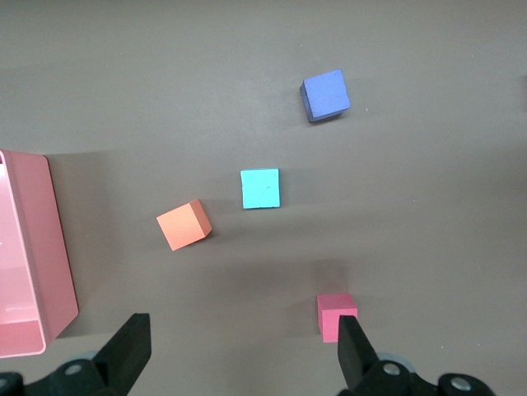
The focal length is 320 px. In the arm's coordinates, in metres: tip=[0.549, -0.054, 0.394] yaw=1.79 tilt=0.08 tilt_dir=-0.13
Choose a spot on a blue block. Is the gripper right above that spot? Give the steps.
Blue block: pixel (324, 92)
Where the gripper would land: (265, 206)
Offset right in the picture ≈ 0.093 m
Offset up in the picture ≈ 0.170 m
Picture right, in the arm's axes = (cos(yaw), sin(yaw)) = (cos(1.79), sin(1.79)) = (-0.217, 0.976)
Picture up, in the arm's axes = (-sin(yaw), cos(yaw)) = (-0.976, -0.217)
Move = offset right × picture right + offset up × picture up = 0.093 × (-0.217, 0.976) + 0.170 × (-0.976, -0.217) = (-0.186, 0.054) m
Target = tip + move = (0.549, -0.054) + (-0.186, 0.054) = (0.363, 0.000) m
Distance to move = √((-0.186)² + 0.054²) = 0.194 m
Lined up (within 0.02 m)? 0.194 ≥ 0.02, so no
